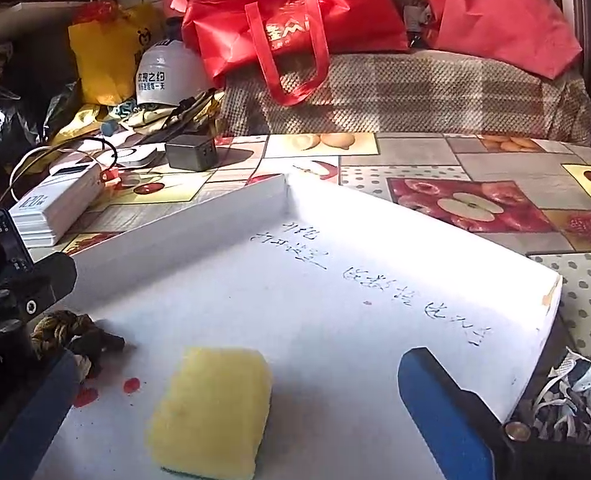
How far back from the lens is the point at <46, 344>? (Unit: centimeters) About 18.2 centimeters
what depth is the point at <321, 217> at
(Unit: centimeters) About 32.8 centimeters
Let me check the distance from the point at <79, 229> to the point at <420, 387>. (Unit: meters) About 0.376 meters
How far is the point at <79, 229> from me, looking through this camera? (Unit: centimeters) About 36.1 centimeters
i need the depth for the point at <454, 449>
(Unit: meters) About 0.077 meters
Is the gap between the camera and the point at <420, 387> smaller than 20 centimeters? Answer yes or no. Yes
